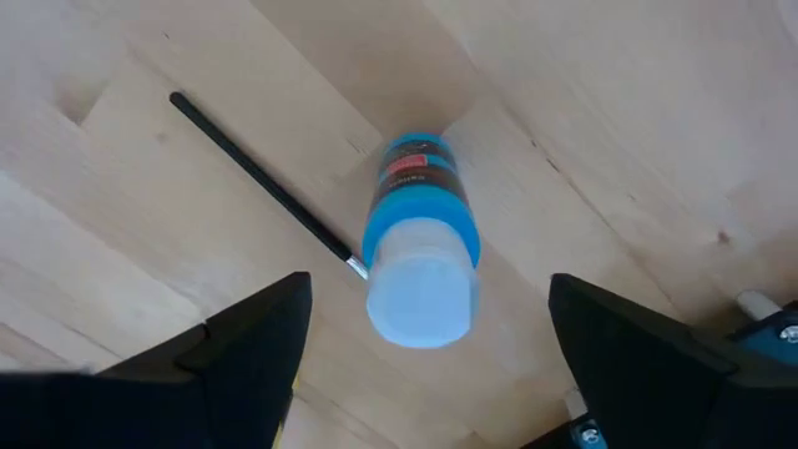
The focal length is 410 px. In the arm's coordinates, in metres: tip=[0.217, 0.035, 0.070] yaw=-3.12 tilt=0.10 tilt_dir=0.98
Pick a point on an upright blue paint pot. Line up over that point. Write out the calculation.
Upright blue paint pot: pixel (419, 255)
Spot straight below the gripper: (436, 290)
Error right in the image ≈ -0.005 m
Error up in the image ≈ 0.018 m
Image right, in the arm's axes = (cos(yaw), sin(yaw)) = (cos(-3.12), sin(-3.12)) = (-1.000, -0.022)
Image up, in the arm's axes = (-sin(yaw), cos(yaw)) = (0.022, -1.000)
Move = error right × image right + error up × image up = -0.005 × (-1.000, -0.022) + 0.018 × (0.022, -1.000) = (0.005, -0.018) m
New position = tip + move = (0.217, 0.035) + (0.005, -0.018) = (0.222, 0.017) m
Length of the move = √(0.005² + (-0.018)²) = 0.019 m
Lined up before moving (within 0.02 m)? 0.019 < 0.02, so yes
